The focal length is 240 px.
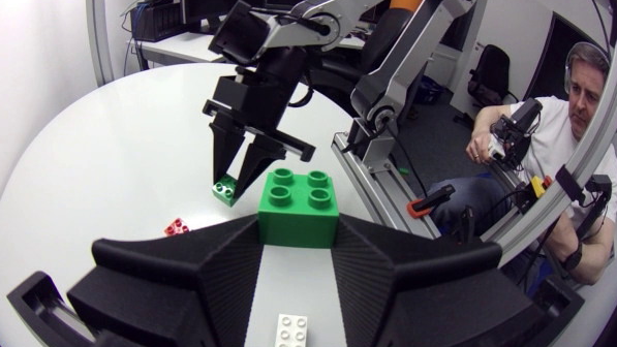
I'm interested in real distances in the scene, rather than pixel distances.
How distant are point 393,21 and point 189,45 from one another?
1034 millimetres

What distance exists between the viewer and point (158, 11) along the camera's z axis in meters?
0.75

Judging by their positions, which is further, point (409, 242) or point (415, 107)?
point (415, 107)

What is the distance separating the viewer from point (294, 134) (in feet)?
1.65

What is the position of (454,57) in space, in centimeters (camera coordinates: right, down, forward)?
(218.3, -163.8, 265.3)

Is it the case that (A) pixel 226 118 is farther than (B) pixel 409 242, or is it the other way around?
(A) pixel 226 118

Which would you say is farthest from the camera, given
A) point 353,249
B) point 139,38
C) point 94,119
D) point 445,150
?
point 445,150

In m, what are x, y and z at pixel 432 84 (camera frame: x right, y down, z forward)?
(1.579, -1.082, 2.503)

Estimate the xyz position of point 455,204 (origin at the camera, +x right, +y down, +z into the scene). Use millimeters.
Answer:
(474, 110, 648)

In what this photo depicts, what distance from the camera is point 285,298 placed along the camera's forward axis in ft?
0.88

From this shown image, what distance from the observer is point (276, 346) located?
0.19 m

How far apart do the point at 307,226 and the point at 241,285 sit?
1.51 inches

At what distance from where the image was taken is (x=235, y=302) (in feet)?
0.21

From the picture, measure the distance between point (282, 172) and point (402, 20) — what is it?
3.890 feet

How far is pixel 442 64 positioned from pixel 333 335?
11.762 ft

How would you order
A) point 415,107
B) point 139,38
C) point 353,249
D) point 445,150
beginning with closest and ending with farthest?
1. point 353,249
2. point 139,38
3. point 445,150
4. point 415,107

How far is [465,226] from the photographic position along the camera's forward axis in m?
0.31

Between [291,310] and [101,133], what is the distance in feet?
1.80

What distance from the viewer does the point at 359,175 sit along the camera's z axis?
405 millimetres

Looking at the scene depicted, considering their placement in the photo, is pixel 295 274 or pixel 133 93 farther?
pixel 133 93

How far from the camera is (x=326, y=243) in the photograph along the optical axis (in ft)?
0.33

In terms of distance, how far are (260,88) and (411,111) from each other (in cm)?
234.6

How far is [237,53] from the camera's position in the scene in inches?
8.93
